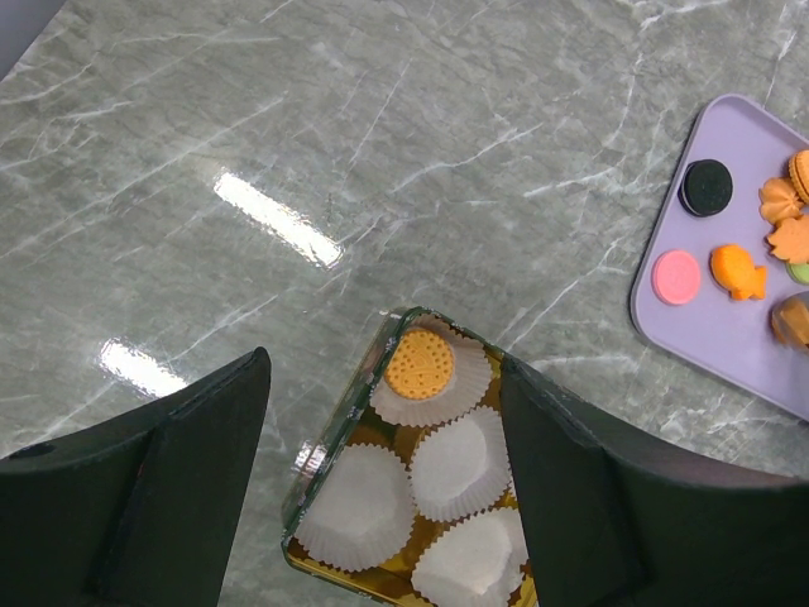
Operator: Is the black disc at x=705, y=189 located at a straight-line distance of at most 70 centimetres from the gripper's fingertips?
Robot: yes
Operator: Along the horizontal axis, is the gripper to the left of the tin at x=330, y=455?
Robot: no
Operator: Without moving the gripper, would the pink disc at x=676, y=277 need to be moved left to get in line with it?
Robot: yes
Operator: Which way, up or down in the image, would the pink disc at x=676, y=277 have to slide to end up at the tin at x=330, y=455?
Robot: down
